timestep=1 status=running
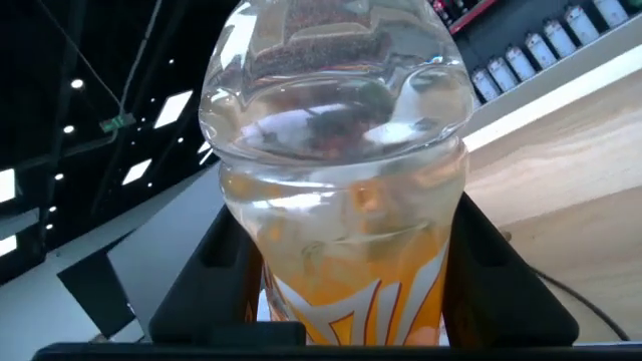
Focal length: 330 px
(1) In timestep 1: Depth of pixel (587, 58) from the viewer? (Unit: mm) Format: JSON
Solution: {"value_mm": 377}
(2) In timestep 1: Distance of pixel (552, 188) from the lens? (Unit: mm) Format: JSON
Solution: {"value_mm": 470}
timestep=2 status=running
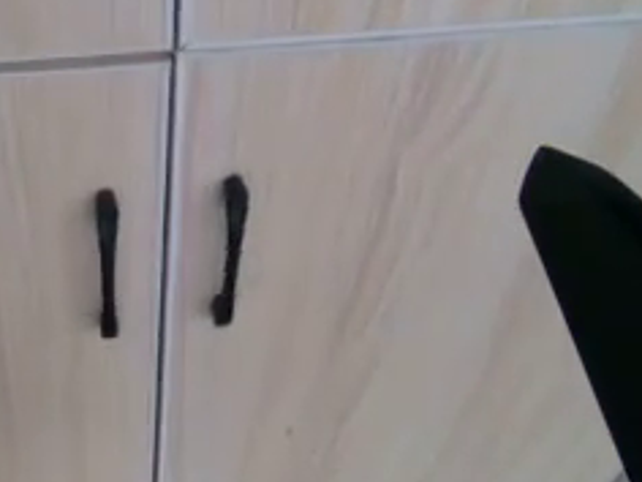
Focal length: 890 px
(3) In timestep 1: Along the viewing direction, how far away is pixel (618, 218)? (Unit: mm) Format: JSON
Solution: {"value_mm": 385}
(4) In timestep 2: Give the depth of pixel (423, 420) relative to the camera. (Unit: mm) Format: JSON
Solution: {"value_mm": 950}
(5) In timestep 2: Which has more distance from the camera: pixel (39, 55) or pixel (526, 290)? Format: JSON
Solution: {"value": "pixel (526, 290)"}
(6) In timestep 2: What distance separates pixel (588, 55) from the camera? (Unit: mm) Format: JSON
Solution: {"value_mm": 586}
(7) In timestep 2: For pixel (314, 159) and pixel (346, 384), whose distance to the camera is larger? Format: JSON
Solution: {"value": "pixel (346, 384)"}
